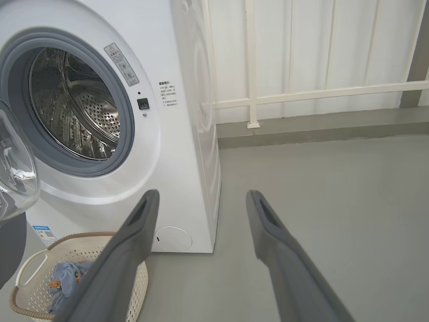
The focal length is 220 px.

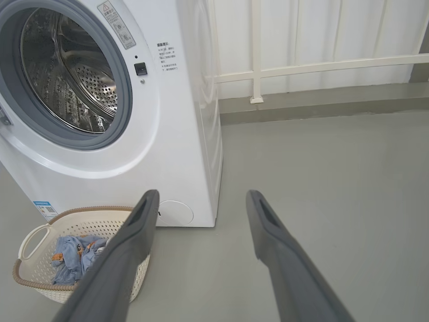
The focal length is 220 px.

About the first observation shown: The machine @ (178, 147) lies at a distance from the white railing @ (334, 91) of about 1029 millimetres.
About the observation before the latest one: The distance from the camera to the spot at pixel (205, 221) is 550 millimetres.
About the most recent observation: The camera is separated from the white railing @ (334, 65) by 1105 millimetres.
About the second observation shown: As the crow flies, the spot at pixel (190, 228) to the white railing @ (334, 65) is 1026 millimetres.
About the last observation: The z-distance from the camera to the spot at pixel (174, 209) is 583 millimetres.
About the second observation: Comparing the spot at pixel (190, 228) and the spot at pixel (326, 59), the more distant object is the spot at pixel (326, 59).
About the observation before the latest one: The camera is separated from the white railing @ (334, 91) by 1162 millimetres.
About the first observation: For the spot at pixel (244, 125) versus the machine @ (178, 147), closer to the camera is the machine @ (178, 147).
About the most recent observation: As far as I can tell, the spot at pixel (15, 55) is 445 millimetres from the camera.
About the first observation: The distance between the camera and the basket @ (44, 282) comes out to 507 millimetres.
